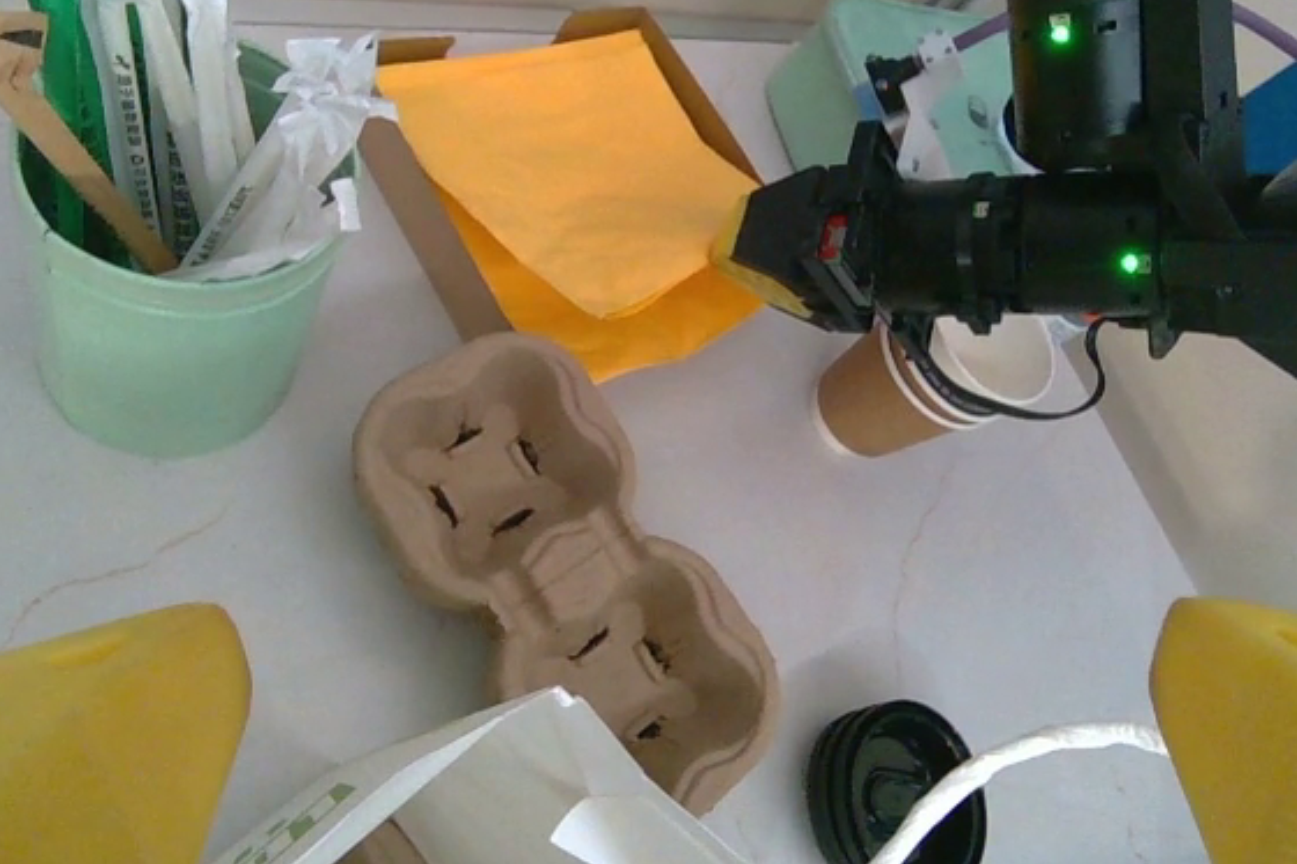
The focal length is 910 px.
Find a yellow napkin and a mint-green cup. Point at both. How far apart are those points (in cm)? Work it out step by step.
Yellow napkin: at (566, 144), depth ~ 53.9 cm
Mint-green cup: at (163, 369), depth ~ 32.2 cm
Gap across the image ~ 16.6 cm
Depth gap = 53.9 - 32.2 = 21.7 cm
Straight-line distance = sqrt(gap across the image**2 + depth gap**2) = sqrt(16.6**2 + 21.7**2) = 27.3 cm
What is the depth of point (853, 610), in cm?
53.0
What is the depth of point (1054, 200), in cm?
34.0
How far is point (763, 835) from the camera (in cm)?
44.1
